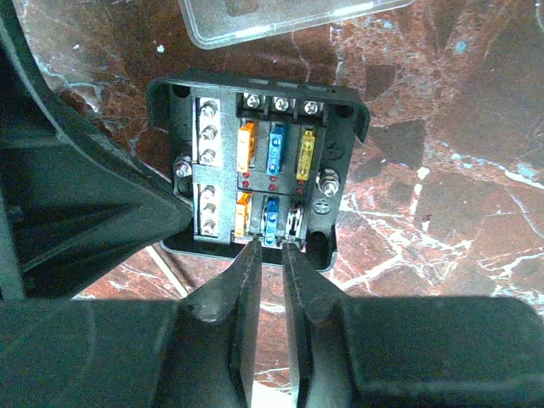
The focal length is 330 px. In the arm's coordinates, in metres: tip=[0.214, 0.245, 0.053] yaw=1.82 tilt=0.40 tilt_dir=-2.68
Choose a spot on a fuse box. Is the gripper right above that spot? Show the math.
Fuse box: pixel (255, 183)
Spot straight below the gripper: (265, 230)
Error right in the image ≈ -0.005 m
Error up in the image ≈ 0.023 m
Image right, in the arm's axes = (cos(yaw), sin(yaw)) = (cos(1.82), sin(1.82)) = (-0.247, 0.969)
Image up, in the arm's axes = (-sin(yaw), cos(yaw)) = (-0.969, -0.247)
Move = error right × image right + error up × image up = -0.005 × (-0.247, 0.969) + 0.023 × (-0.969, -0.247) = (-0.021, -0.011) m
Goal = tip + move = (0.214, 0.245) + (-0.021, -0.011) = (0.193, 0.234) m
Distance to move = √((-0.021)² + (-0.011)²) = 0.024 m
Lined up (within 0.02 m)? 0.024 ≥ 0.02, so no
